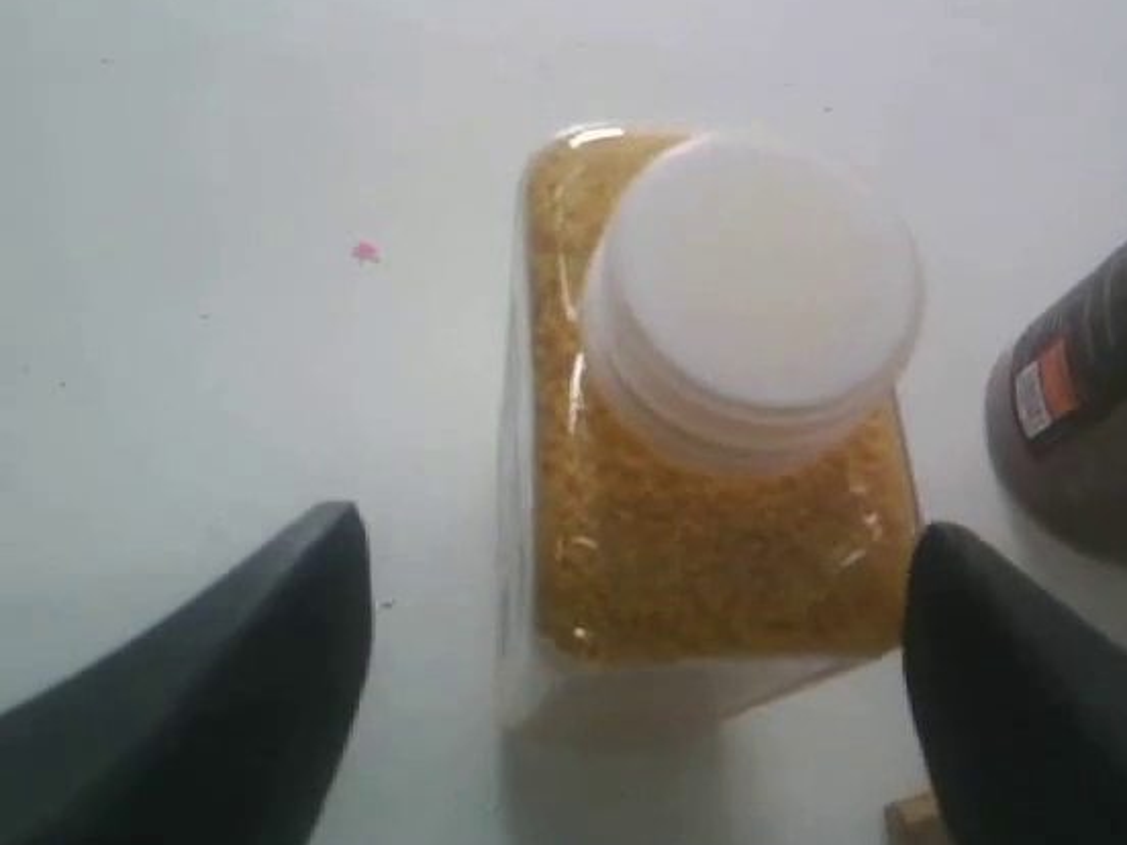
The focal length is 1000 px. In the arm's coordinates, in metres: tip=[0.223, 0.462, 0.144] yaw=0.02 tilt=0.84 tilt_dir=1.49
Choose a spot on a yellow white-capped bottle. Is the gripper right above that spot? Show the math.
Yellow white-capped bottle: pixel (707, 501)
Spot straight below the gripper: (644, 602)
Offset right in the picture ~ 0.008 m
Offset up in the picture ~ 0.012 m
Picture right, in the arm's axes = (cos(yaw), sin(yaw)) = (cos(0.02), sin(0.02)) = (1.000, 0.020)
Picture up, in the arm's axes = (-sin(yaw), cos(yaw)) = (-0.020, 1.000)
Move = offset right * picture right + offset up * picture up = 0.008 * (1.000, 0.020) + 0.012 * (-0.020, 1.000) = (0.008, 0.012) m
Goal = tip + move = (0.223, 0.462) + (0.008, 0.012) = (0.231, 0.474) m
Length of the move = sqrt(0.008**2 + 0.012**2) = 0.014 m
Lined up (within 0.02 m)? 0.014 < 0.02, so yes
